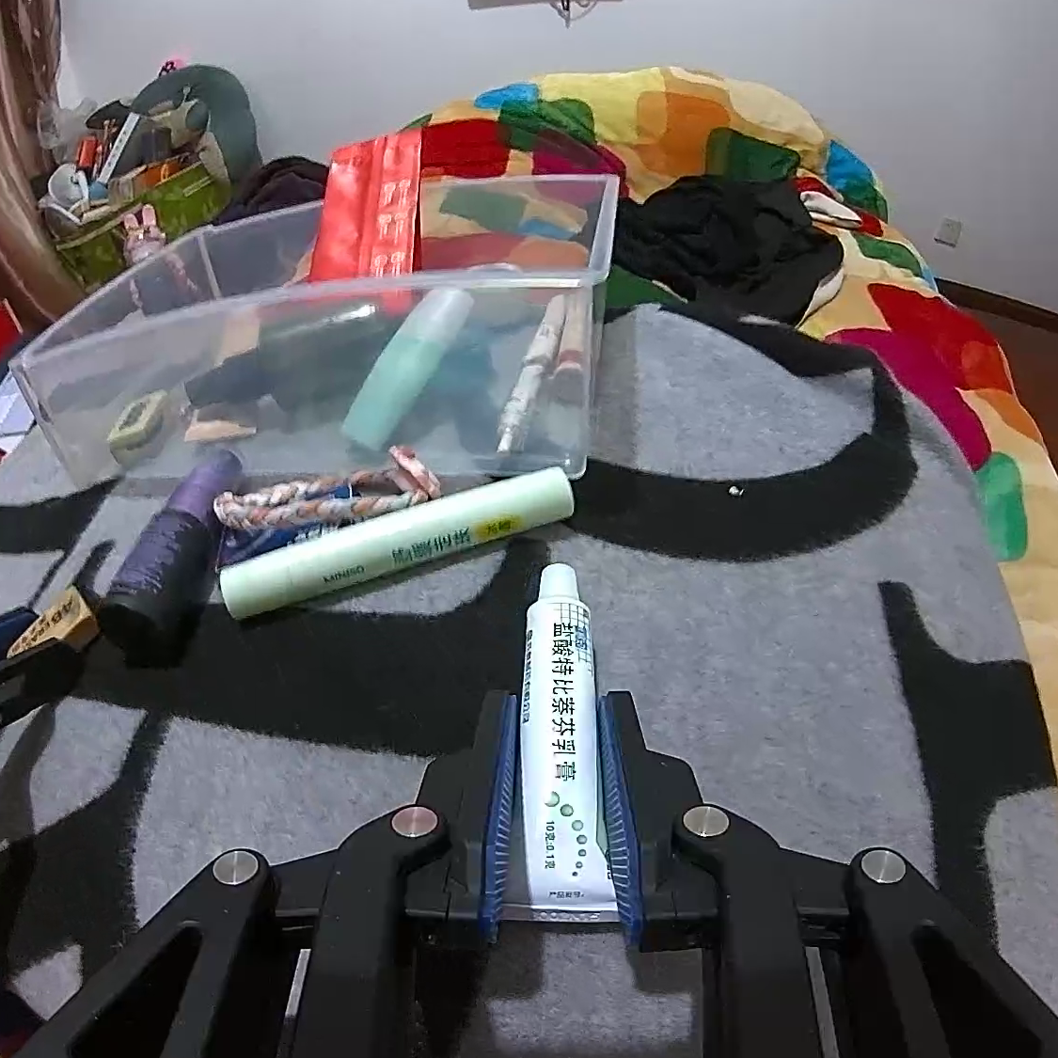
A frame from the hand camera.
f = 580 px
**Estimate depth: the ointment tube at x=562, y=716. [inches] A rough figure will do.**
Roughly 4 inches from the viewpoint.

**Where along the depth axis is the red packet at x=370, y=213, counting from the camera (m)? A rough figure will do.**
Roughly 0.24 meters from the viewpoint.

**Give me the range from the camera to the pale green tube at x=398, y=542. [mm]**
I'd estimate 158 millimeters.

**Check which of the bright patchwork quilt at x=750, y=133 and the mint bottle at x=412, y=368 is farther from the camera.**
It would be the bright patchwork quilt.

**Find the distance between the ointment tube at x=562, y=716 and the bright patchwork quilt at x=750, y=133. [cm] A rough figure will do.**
Approximately 88 centimeters.

